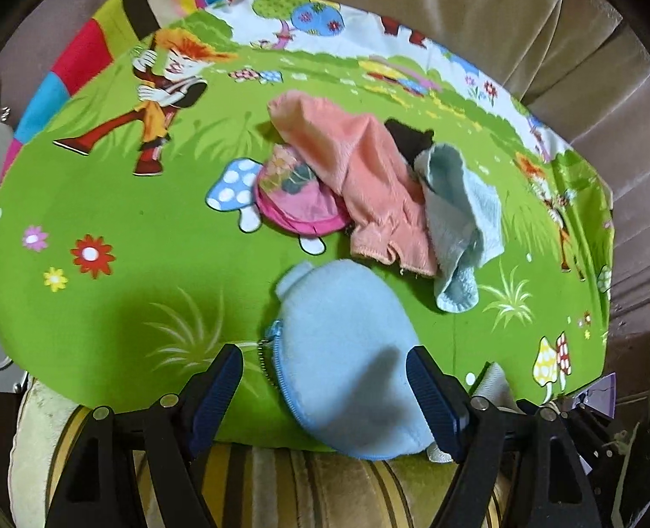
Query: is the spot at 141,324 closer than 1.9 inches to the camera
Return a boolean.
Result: false
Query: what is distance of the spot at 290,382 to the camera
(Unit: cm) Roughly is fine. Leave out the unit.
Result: 11
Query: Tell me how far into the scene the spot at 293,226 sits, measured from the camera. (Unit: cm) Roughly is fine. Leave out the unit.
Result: 16
